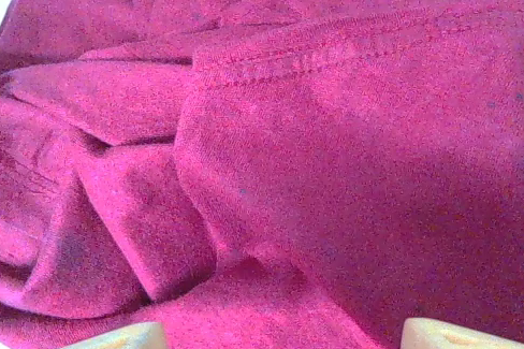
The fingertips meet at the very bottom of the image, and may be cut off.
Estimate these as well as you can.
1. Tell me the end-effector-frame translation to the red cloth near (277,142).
left: 0.1 cm, up: 2.4 cm, forward: 6.4 cm
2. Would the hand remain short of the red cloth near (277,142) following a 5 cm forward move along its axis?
yes
